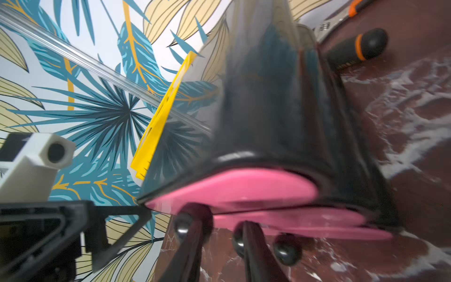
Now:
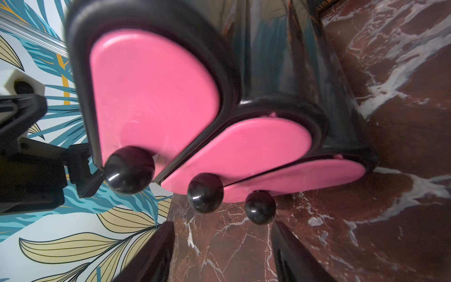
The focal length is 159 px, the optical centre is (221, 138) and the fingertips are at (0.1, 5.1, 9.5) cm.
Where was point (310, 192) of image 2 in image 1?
[332, 239]
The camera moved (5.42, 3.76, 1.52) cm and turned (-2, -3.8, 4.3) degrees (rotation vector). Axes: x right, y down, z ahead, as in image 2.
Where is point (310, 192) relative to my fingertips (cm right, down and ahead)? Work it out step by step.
In image 1: (332, 239)
Lens distortion: small
Corrected for the turn = (332, 239) rotated by (2, 3.8, -4.3) degrees = (353, 227)
Shift in x = 353 - 310 = 43 px
Pixels from centre = 353 - 221 = 132 px
Depth = (focal length · move right - pixels from centre · move ahead) / shift = (159 · 5.42 - 132 · 1.52) / 43 = (861.78 - 200.64) / 43 = 661.14 / 43 = 15.4 cm
Right of the camera ≈ 8.7 cm
Down from the camera ≈ 4.9 cm
From the fingertips = (right, down, depth) - fingertips = (8.7, 4.9, 15.4) - (0.1, 5.1, 9.5) = (8.6, -0.2, 5.9) cm
Between the fingers? no
